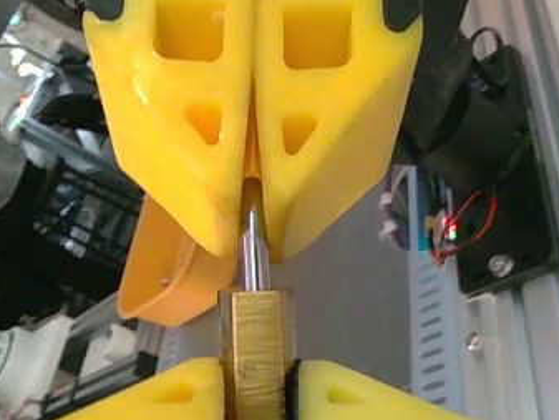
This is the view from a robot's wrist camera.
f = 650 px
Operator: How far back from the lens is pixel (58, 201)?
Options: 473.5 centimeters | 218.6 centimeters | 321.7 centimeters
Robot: 321.7 centimeters
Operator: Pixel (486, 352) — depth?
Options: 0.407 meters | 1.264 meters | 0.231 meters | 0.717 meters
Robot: 0.407 meters
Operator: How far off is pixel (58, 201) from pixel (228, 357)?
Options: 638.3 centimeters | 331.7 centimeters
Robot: 331.7 centimeters
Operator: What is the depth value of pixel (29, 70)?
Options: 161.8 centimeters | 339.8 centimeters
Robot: 339.8 centimeters
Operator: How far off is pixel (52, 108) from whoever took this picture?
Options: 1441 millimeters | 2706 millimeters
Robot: 1441 millimeters
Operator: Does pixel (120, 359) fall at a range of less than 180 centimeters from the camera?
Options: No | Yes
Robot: Yes
